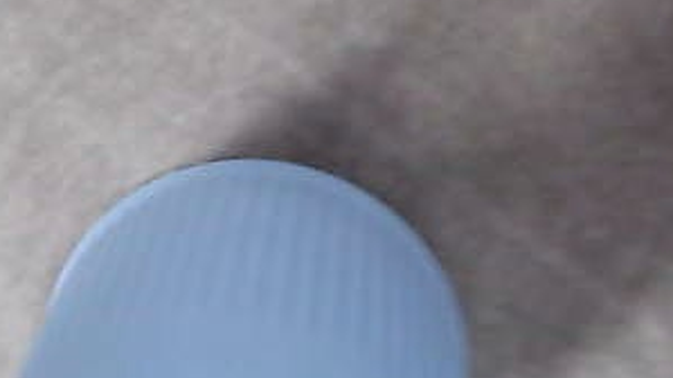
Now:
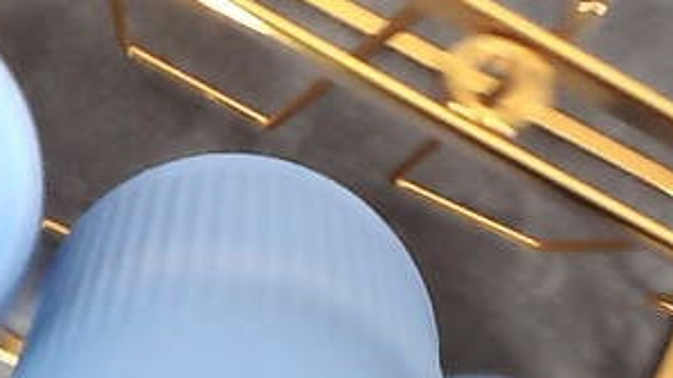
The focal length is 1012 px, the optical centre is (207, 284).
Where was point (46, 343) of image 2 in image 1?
moved
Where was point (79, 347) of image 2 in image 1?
moved
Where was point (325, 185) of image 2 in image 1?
moved
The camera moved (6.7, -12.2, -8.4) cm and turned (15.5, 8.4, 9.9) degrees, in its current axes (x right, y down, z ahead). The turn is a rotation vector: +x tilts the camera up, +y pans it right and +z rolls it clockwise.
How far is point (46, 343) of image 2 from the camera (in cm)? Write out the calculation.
Same point in image 1: it moved, so can't triangulate
Depth by eye ≈ 12.1 cm
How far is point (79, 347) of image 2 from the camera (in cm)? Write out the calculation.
Same point in image 1: it moved, so can't triangulate
Depth by eye ≈ 11.4 cm
